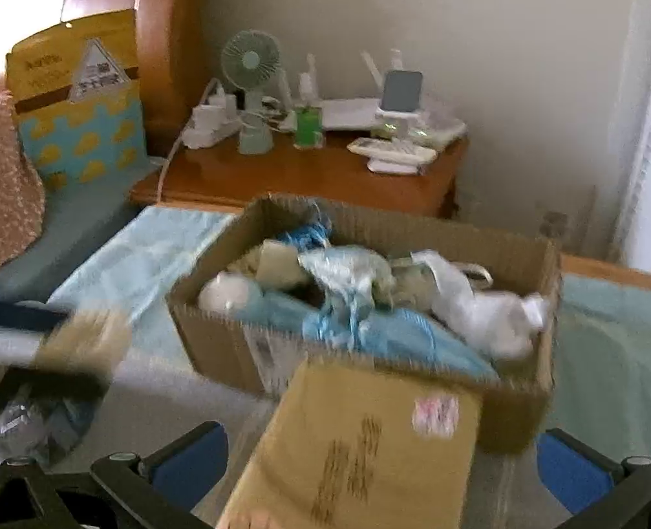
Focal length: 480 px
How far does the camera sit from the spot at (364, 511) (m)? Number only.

0.170

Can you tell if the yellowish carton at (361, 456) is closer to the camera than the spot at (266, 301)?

Yep.

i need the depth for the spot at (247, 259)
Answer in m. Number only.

0.344

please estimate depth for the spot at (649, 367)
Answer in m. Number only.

0.287

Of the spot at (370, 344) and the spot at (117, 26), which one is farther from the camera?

spot at (117, 26)

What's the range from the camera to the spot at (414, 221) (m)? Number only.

0.340

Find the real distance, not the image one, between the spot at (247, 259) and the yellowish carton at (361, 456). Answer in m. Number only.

0.187

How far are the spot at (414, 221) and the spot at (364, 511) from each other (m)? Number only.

0.217

